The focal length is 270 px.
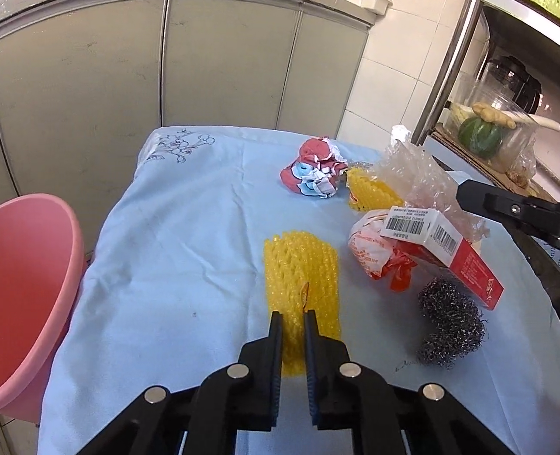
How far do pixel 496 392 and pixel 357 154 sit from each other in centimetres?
32.7

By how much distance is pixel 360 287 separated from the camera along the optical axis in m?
0.202

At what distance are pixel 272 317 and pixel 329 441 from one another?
0.282 ft

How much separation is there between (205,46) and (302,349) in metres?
0.670

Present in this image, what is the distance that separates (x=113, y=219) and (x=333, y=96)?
0.981m

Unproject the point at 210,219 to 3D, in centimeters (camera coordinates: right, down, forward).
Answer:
(-6.0, -0.7, 22.7)

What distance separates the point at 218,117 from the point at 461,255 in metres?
0.705

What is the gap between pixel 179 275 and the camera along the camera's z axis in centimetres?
18.1

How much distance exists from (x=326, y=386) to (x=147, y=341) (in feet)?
0.395

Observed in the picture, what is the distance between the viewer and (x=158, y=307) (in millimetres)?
159

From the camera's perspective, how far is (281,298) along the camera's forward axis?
122 millimetres

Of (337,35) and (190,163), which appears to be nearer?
(190,163)

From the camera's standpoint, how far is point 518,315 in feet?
0.669

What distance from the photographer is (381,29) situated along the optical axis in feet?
2.537

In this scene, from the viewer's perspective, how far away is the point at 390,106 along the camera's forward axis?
0.909 metres

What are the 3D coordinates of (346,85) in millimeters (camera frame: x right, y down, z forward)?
(257, -581, 957)

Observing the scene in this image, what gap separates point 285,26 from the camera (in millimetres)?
612

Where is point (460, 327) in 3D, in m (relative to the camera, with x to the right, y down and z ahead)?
(0.122, 0.065, 0.143)

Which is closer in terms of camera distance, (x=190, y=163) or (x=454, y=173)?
(x=190, y=163)

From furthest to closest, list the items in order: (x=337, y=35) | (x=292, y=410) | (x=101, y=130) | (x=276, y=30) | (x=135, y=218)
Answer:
(x=337, y=35) → (x=276, y=30) → (x=101, y=130) → (x=135, y=218) → (x=292, y=410)

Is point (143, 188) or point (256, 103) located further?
point (256, 103)

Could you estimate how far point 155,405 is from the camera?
5.9 cm

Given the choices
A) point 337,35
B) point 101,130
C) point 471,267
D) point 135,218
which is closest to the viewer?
point 471,267
